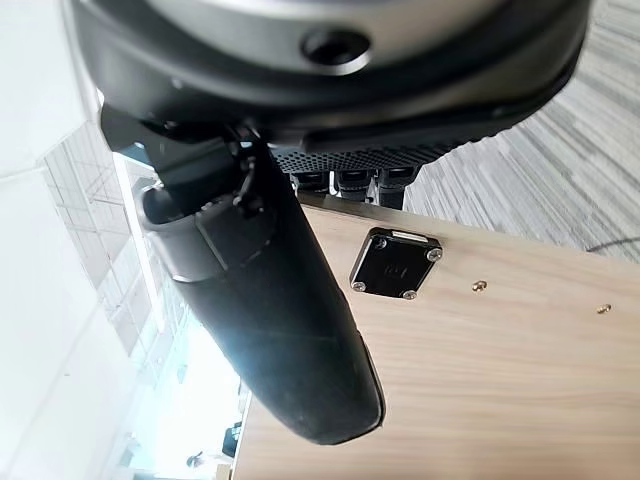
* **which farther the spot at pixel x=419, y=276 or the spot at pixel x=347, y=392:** spot at pixel x=419, y=276
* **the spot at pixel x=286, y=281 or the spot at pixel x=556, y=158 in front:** spot at pixel x=286, y=281
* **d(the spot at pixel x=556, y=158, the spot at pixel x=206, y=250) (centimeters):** 119.9
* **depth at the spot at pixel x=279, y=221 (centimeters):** 6.5
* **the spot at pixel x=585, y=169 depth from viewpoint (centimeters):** 84.9
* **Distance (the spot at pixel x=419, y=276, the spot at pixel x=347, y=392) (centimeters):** 10.6
